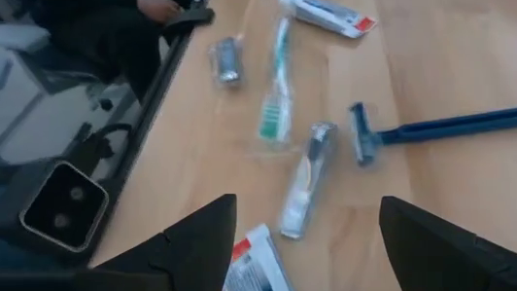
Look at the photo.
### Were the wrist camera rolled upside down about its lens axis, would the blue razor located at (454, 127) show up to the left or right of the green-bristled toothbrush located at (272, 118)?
Left

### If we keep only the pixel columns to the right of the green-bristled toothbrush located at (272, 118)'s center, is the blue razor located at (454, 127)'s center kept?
Yes

